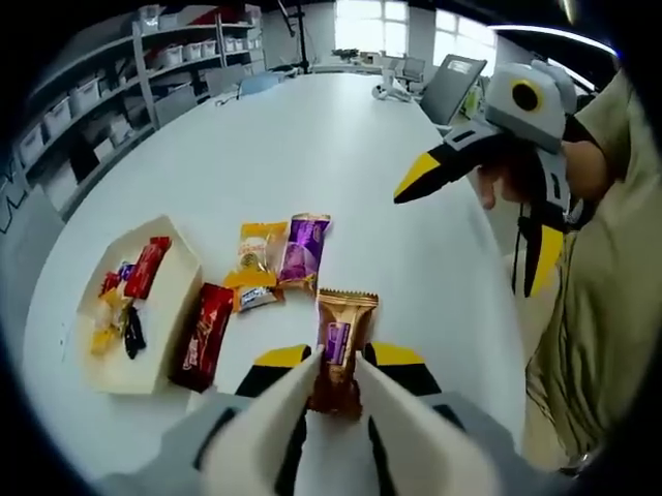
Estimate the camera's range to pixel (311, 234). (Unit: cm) 19.0 cm
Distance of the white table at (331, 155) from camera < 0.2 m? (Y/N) N
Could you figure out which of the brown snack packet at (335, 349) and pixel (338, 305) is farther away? Pixel (338, 305)
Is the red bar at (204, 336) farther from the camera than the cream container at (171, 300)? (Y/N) N
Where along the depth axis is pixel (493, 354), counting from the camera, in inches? 5.0 in
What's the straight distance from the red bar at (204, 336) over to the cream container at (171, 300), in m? 0.062 m
